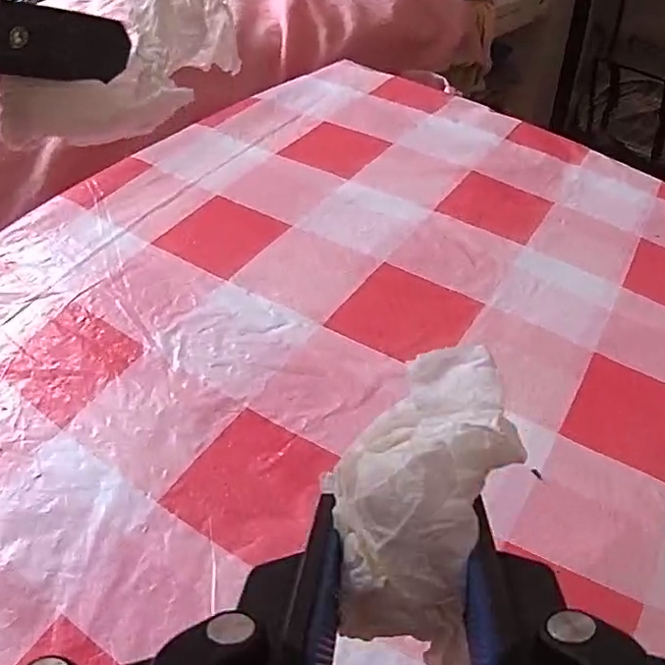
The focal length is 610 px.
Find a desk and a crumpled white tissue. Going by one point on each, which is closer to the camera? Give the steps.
Desk: pixel (646, 416), depth ≈ 24.1 cm
Crumpled white tissue: pixel (425, 485), depth ≈ 9.8 cm
Compare the depths: 9.8 < 24.1
Answer: crumpled white tissue
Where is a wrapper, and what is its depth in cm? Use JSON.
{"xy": [175, 4], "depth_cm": 13.8}
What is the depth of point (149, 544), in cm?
18.7
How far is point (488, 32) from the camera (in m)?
0.70
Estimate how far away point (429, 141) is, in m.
0.38
